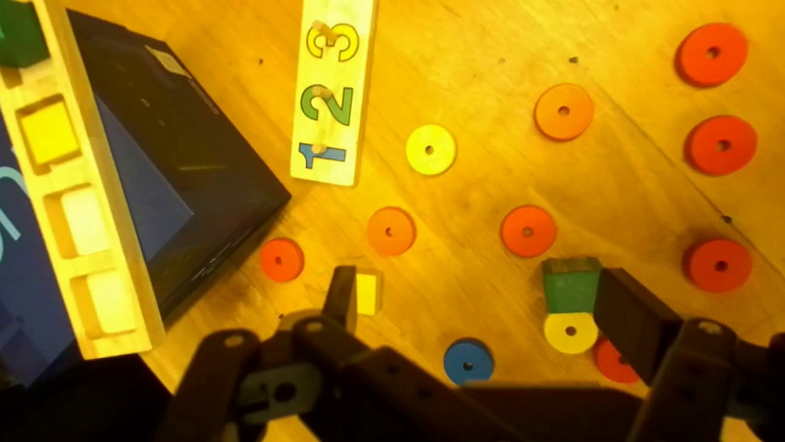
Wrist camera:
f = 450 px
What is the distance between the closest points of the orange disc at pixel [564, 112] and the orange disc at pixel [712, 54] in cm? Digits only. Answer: 5.1
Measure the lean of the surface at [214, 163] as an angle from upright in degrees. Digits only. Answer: 1
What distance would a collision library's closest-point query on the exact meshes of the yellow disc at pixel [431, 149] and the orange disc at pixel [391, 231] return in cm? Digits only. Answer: 3.3
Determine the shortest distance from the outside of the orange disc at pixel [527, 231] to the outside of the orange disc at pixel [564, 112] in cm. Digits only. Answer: 4.8
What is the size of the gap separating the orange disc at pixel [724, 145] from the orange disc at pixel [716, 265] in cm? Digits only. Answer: 4.2
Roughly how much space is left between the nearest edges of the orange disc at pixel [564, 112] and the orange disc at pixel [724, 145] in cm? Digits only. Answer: 5.9
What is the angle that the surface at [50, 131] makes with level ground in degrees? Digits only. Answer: 1
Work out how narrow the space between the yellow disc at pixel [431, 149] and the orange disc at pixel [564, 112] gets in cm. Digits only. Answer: 5.7
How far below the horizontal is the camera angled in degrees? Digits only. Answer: 73
